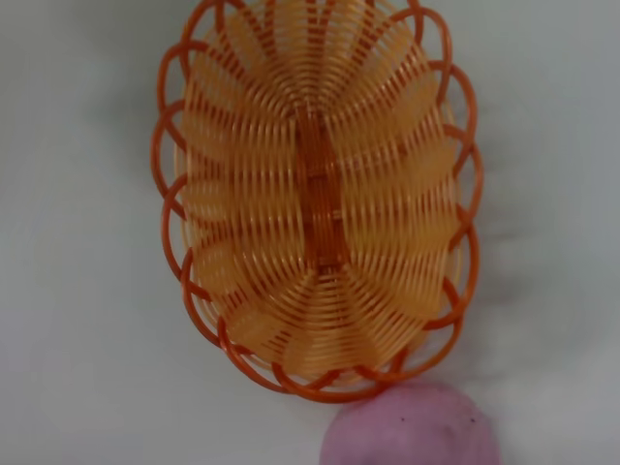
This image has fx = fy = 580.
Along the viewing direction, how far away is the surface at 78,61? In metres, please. about 0.283 m
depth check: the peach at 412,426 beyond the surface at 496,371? no
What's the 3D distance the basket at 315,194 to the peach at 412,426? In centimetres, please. about 10.7 cm
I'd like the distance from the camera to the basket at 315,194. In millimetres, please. about 255 mm
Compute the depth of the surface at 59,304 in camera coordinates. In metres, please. about 0.254 m
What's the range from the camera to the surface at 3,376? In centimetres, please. about 24.7 cm
